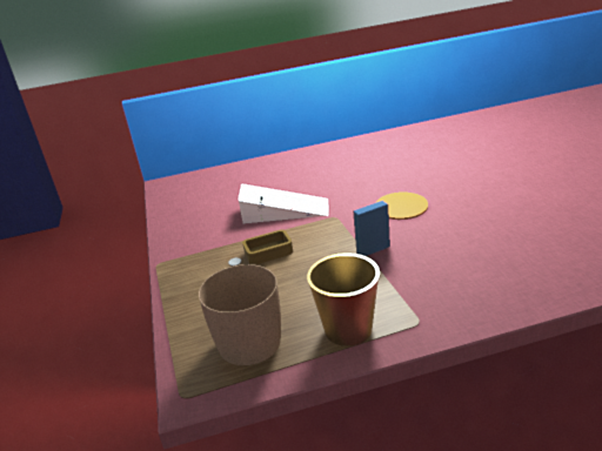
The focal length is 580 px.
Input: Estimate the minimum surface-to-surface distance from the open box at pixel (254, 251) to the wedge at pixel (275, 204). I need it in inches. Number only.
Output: 2.7
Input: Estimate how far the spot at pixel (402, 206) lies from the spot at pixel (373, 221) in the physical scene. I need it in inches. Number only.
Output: 5.9
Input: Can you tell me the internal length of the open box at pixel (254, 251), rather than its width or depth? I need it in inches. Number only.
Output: 2.4
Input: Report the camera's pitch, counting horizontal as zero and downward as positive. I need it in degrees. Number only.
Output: 30
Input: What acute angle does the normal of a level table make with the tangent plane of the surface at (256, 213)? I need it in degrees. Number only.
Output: 0
